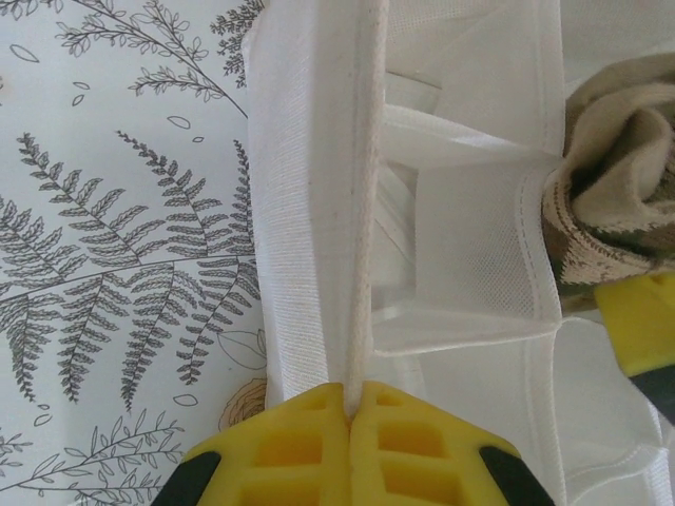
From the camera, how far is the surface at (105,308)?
5.8 inches
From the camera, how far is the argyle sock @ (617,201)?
4.4 inches
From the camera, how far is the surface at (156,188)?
6.2 inches
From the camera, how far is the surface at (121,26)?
6.0 inches
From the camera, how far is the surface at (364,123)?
3.5 inches
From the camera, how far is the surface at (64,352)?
5.6 inches
